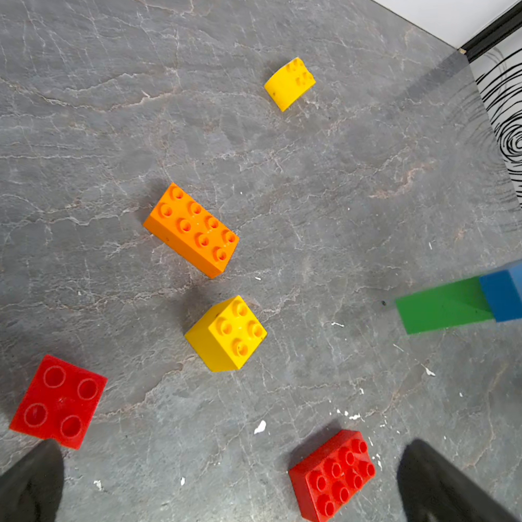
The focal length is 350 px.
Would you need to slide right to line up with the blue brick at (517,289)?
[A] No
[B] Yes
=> [B]
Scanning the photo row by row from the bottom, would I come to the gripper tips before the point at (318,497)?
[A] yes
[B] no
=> [B]
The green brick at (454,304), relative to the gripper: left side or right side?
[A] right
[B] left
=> [A]
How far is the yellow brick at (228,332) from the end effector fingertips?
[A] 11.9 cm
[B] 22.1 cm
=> [A]
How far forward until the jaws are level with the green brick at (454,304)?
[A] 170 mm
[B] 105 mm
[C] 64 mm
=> [A]
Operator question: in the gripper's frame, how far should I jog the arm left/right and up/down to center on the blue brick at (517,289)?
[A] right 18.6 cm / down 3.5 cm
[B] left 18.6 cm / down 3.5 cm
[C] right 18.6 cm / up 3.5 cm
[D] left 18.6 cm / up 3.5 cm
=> [A]
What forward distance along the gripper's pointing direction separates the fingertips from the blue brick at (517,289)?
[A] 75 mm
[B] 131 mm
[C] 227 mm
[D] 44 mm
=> [B]
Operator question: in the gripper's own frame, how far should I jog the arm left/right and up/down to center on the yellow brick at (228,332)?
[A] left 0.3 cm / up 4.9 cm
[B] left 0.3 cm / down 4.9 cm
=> [B]
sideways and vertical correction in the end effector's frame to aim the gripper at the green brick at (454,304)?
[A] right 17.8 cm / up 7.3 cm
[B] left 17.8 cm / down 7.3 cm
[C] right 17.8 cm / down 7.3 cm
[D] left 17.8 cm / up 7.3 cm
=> [C]
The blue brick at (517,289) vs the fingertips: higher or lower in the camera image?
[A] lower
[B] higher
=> [B]
